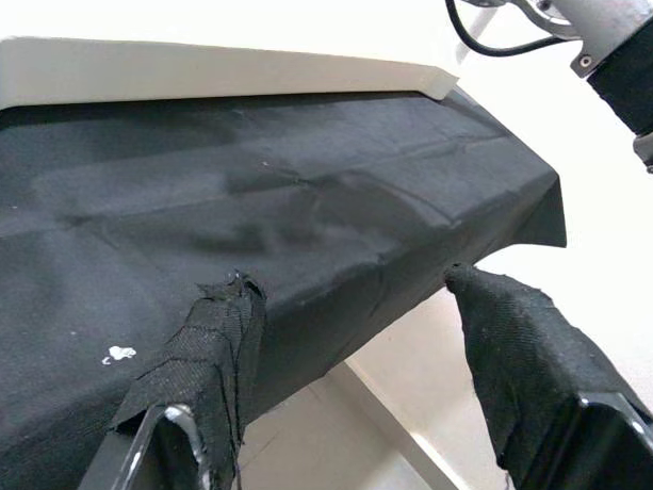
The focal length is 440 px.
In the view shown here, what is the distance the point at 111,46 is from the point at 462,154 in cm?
29.4

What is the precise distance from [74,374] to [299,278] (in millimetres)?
96

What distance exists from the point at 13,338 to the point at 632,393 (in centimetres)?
14.4

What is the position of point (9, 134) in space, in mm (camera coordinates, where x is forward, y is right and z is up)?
(170, -126, 44)

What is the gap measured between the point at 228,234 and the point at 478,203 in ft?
0.715

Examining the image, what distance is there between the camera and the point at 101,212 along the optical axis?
0.166m

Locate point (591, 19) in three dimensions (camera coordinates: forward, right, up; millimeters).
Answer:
(189, 117, 99)

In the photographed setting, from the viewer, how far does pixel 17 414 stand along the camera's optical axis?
110mm

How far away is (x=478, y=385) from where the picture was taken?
0.285 ft

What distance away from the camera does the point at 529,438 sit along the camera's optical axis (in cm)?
6.8

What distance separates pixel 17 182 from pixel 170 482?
0.463 feet

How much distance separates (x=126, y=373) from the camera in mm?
130

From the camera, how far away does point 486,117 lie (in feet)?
1.670

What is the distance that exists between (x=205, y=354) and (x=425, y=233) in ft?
0.720

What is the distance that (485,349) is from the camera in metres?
0.084

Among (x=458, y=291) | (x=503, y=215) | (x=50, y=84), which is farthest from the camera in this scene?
(x=503, y=215)

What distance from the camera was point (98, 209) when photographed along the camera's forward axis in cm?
16.6

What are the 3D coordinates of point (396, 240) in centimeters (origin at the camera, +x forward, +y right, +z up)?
(25.1, 4.0, 0.3)

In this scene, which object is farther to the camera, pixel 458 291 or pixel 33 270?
pixel 33 270

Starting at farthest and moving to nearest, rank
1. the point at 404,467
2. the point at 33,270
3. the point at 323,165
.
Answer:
the point at 404,467
the point at 323,165
the point at 33,270

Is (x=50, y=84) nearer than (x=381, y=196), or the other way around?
(x=50, y=84)

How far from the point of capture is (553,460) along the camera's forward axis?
6.5 cm

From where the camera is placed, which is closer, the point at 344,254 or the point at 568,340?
the point at 568,340
